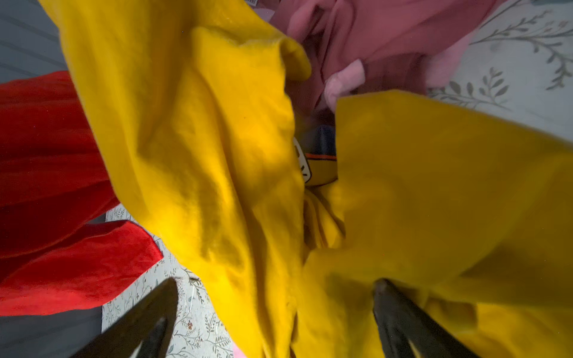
Prompt: Left or right: which way must the jaws travel to line up with the cloth located at column 158, row 50?
Response: left

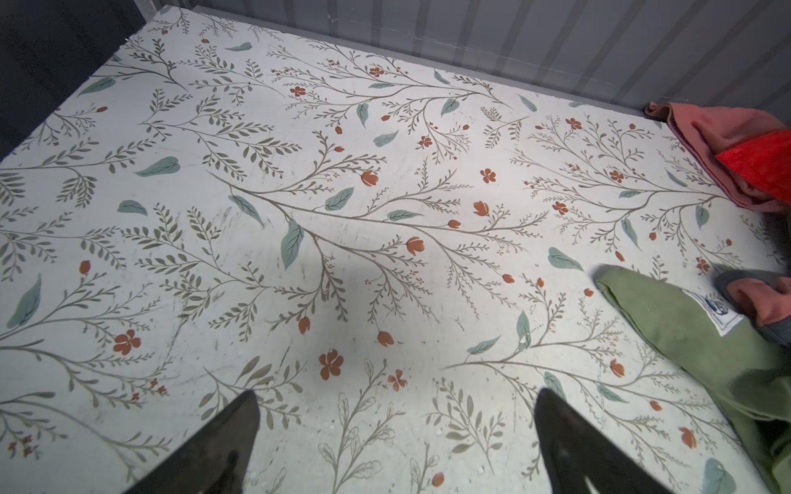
Prompt: Left or right: which way must the jaws travel to line up with the white label located at column 723, row 316?
Response: right

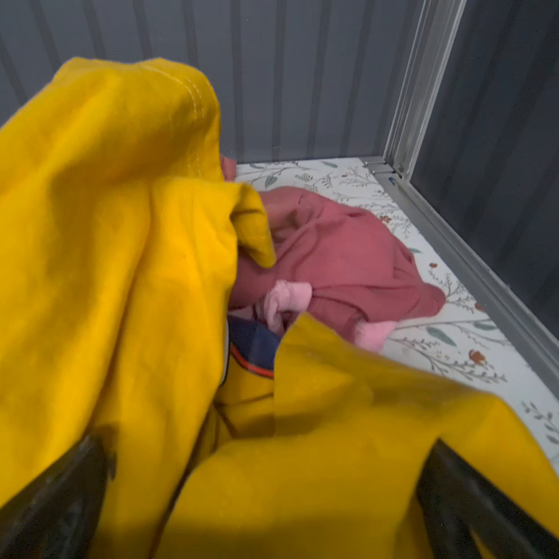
Prompt: Left or right: which way must the jaws travel to line up with the cloth located at column 337, row 249?
Response: right

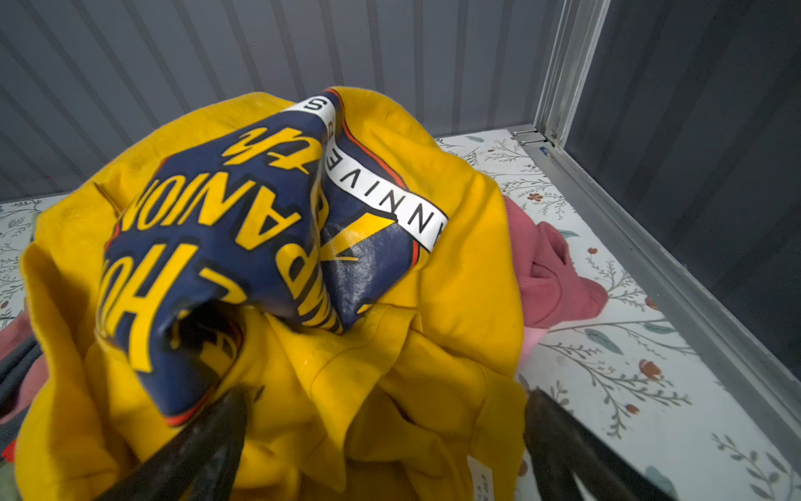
Prompt: Left or right: which way must the jaws travel to line up with the yellow T-shirt located at column 310, row 216?
Response: left

